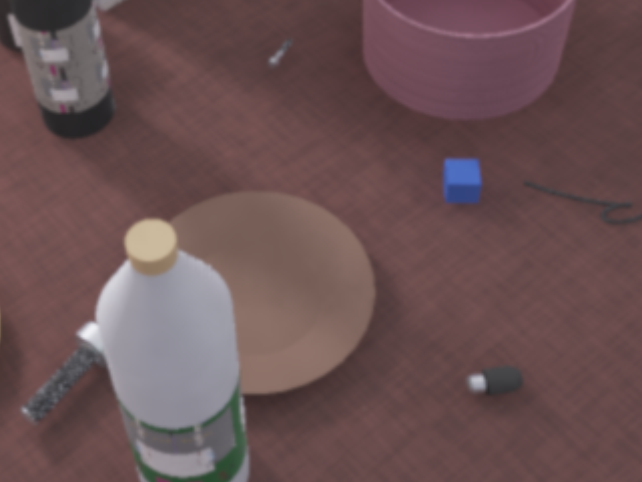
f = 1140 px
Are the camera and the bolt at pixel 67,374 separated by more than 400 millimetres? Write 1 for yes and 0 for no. 1
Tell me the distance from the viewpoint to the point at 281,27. 1209 millimetres
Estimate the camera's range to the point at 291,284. 1016 millimetres
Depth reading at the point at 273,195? 1052 millimetres
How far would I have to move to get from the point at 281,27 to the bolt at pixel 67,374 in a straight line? 467 millimetres
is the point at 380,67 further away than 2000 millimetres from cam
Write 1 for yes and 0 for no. 0
